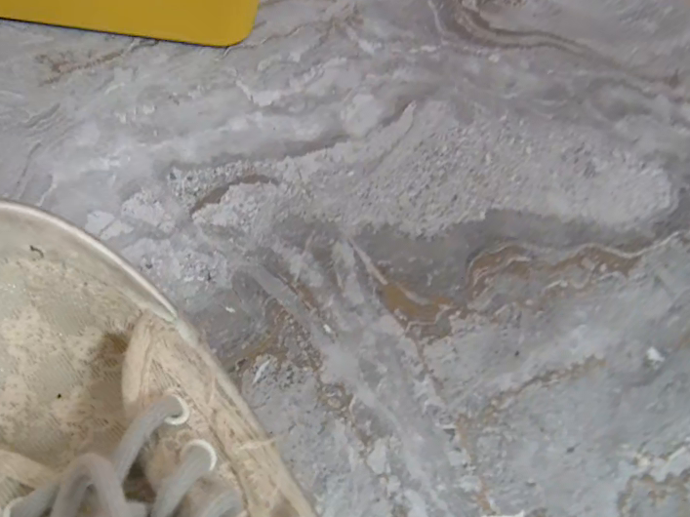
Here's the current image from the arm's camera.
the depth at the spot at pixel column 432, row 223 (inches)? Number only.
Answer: 11.2
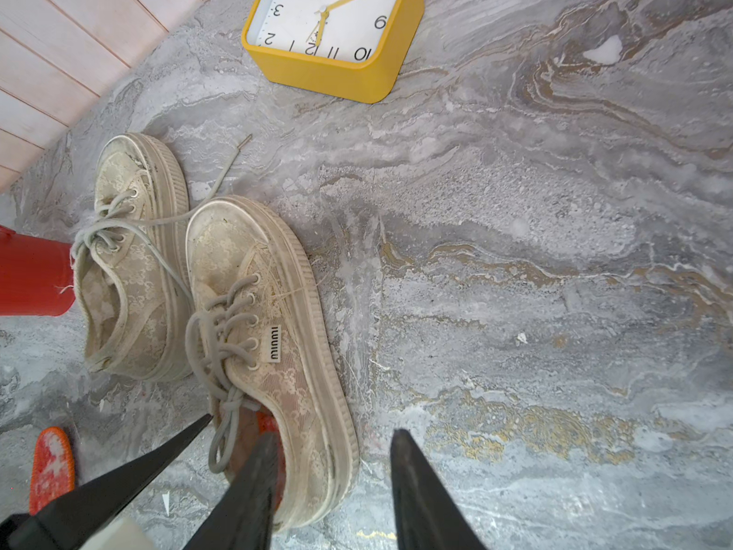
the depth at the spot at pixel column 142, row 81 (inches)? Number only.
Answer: 15.1
